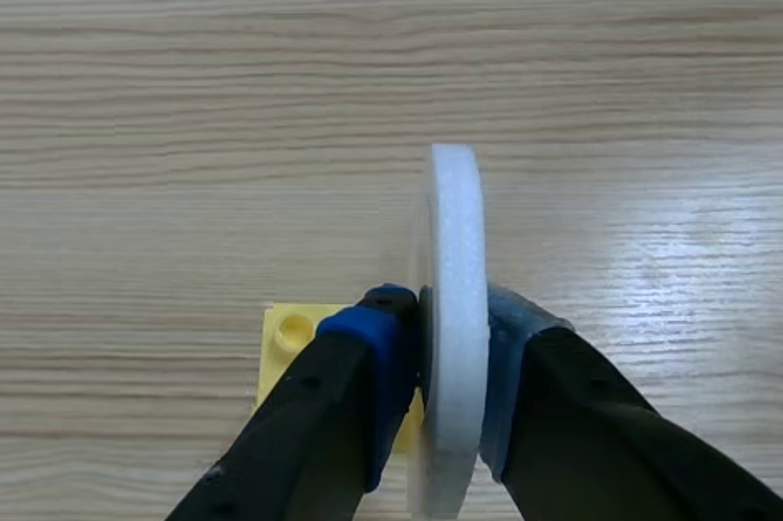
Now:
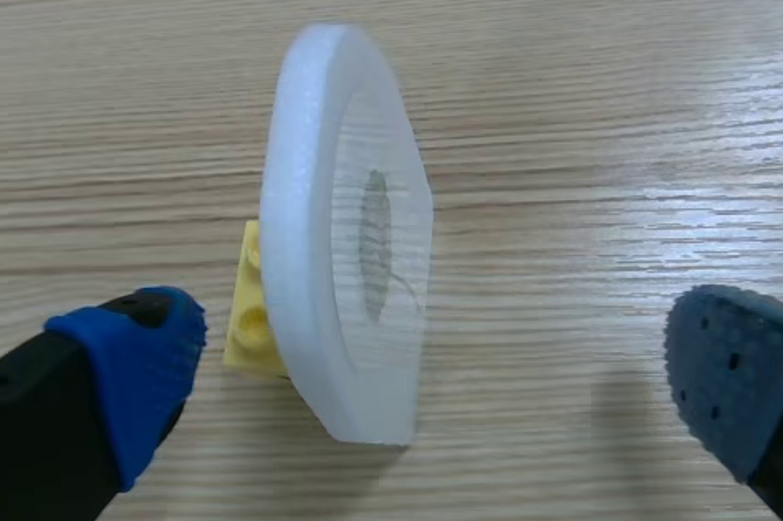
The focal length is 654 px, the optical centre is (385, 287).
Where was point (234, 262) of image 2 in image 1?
[221, 436]
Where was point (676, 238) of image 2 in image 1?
hidden
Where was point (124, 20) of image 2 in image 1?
[135, 213]
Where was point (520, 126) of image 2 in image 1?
hidden
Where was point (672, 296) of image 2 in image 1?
hidden
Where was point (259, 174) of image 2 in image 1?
[245, 360]
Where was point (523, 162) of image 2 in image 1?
hidden
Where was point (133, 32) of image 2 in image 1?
[142, 224]
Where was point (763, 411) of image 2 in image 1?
on the gripper
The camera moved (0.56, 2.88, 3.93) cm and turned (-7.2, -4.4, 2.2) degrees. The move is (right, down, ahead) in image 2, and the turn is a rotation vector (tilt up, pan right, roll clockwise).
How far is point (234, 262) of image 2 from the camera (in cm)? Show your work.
In image 1: (221, 436)
Lens distortion: small
Corrected for the turn = (221, 436) rotated by (7.2, 4.4, -2.2) degrees = (280, 355)
Parallax in y = 355 - 262 = 93 px
Pixels from centre = 355 - 287 = 68 px
Depth = (focal length * move down - pixels from centre * move ahead) / parallax = (654 * 2.88 - 68 * 3.93) / 93 = (1883.52 - 267.24) / 93 = 1616.28 / 93 = 17.4 cm
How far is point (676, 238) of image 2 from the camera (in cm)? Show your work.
In image 1: hidden, so can't triangulate
Estimated depth ~ 15.1 cm
